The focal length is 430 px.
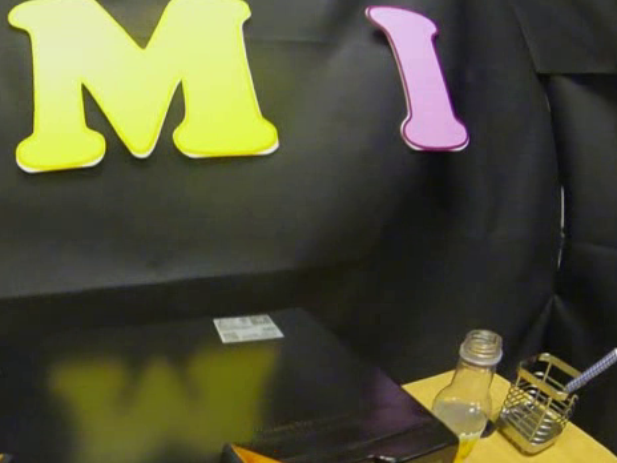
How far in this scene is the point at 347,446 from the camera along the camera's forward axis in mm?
169

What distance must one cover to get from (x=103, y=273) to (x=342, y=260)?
0.323 meters

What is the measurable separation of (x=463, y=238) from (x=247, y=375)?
0.574m

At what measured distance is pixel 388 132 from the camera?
639mm

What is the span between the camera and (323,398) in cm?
21.0

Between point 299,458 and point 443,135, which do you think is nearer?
point 299,458

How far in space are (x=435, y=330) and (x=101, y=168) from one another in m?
0.587

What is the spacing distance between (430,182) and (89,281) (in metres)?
0.534

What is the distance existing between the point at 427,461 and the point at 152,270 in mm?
405

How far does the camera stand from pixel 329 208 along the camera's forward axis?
590 mm

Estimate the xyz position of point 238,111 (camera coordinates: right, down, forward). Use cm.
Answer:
(-8.0, -17.9, 53.8)

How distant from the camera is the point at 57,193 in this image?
43.1 cm

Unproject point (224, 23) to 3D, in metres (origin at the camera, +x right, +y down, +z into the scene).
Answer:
(-0.085, -0.334, 0.535)

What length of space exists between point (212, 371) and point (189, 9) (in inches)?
21.08

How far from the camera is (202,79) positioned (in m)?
0.519

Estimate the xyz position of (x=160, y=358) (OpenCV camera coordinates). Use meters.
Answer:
(-0.090, 0.091, 0.243)

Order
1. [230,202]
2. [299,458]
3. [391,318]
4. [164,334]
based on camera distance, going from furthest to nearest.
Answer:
[391,318] → [230,202] → [164,334] → [299,458]

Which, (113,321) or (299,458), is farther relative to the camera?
(113,321)

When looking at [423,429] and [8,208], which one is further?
[8,208]

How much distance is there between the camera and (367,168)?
62.0 cm

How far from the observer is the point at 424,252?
0.670 meters

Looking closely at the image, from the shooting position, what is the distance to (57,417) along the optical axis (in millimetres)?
163

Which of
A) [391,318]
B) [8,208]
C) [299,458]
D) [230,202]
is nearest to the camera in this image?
[299,458]
